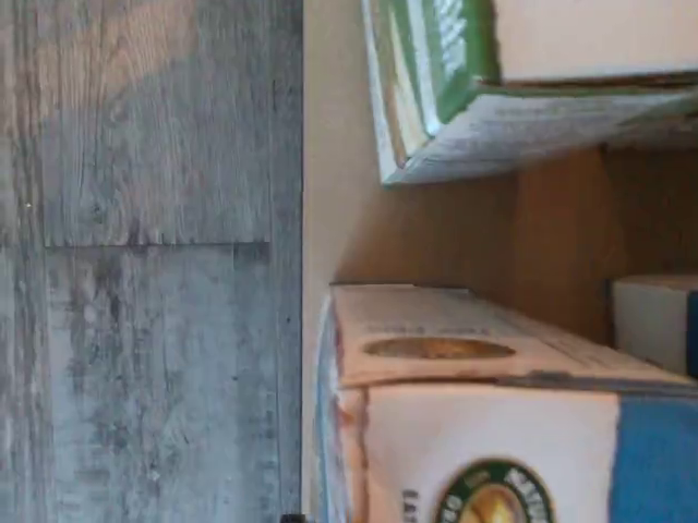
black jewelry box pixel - Not in frame
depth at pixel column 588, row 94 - 0.110m
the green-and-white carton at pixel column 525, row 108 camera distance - 0.118m
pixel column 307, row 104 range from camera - 0.306m
